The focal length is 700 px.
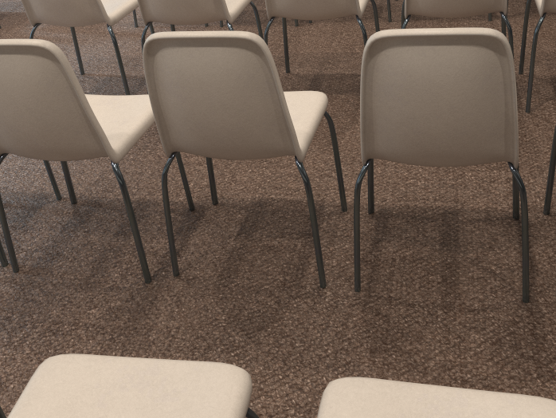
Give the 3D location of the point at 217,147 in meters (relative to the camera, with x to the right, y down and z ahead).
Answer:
(-0.18, -0.18, 2.07)

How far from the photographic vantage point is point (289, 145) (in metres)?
2.05

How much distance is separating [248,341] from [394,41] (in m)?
0.99

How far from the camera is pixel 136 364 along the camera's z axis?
1.49 meters

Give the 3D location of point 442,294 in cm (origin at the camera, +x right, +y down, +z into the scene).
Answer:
(51, 26, 221)

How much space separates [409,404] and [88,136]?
1.28 metres

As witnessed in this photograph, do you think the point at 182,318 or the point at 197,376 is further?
the point at 182,318

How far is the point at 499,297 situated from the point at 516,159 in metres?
0.48

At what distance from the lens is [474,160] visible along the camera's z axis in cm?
191

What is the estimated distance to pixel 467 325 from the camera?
6.87ft

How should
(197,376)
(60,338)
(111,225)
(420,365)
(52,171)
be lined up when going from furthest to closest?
(52,171) → (111,225) → (60,338) → (420,365) → (197,376)

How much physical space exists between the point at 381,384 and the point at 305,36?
10.1ft

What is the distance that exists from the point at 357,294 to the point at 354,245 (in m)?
0.18

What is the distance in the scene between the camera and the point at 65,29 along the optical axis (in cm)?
472

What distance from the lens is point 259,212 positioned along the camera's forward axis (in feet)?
8.78

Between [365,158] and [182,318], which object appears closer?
[365,158]

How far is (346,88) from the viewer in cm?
346

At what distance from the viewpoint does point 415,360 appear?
2014mm

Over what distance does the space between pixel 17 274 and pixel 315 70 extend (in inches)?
73.6

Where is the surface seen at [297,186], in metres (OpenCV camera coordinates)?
(0.08, -0.09, 2.79)

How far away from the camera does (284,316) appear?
221 centimetres

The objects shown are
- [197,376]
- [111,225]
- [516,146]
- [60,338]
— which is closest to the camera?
[197,376]

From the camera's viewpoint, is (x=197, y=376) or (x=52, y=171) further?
(x=52, y=171)
